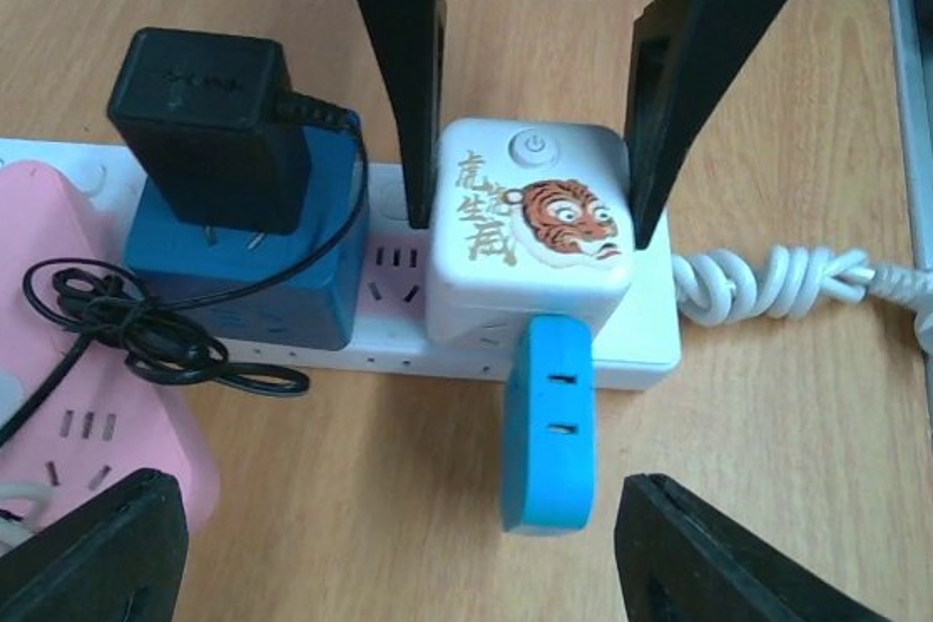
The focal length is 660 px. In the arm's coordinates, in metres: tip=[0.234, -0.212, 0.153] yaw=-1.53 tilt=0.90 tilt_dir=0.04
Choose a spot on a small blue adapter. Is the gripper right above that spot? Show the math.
Small blue adapter: at (549, 398)
Going straight down, the gripper lands at: (405, 555)
Offset right in the picture ~ 0.035 m
Offset up in the picture ~ 0.034 m
Picture right, in the arm's axes = (cos(yaw), sin(yaw)) = (cos(-1.53), sin(-1.53)) = (0.041, -0.999)
Picture up, in the arm's axes = (-sin(yaw), cos(yaw)) = (0.999, 0.041)
Move = offset right * picture right + offset up * picture up = 0.035 * (0.041, -0.999) + 0.034 * (0.999, 0.041) = (0.035, -0.034) m
Target = tip + move = (0.234, -0.212) + (0.035, -0.034) = (0.269, -0.246) m
Length of the move = sqrt(0.035**2 + (-0.034)**2) = 0.049 m
Lined up (within 0.02 m)? 0.049 >= 0.02, so no
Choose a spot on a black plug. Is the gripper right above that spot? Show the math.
Black plug: at (196, 94)
Going straight down, the gripper lands at: (405, 555)
Offset right in the picture ~ -0.045 m
Offset up in the picture ~ 0.084 m
Picture right, in the arm's axes = (cos(yaw), sin(yaw)) = (cos(-1.53), sin(-1.53)) = (0.041, -0.999)
Picture up, in the arm's axes = (-sin(yaw), cos(yaw)) = (0.999, 0.041)
Move = offset right * picture right + offset up * picture up = -0.045 * (0.041, -0.999) + 0.084 * (0.999, 0.041) = (0.082, 0.048) m
Target = tip + move = (0.234, -0.212) + (0.082, 0.048) = (0.316, -0.164) m
Length of the move = sqrt(0.082**2 + 0.048**2) = 0.095 m
Lined up (within 0.02 m)? 0.095 >= 0.02, so no
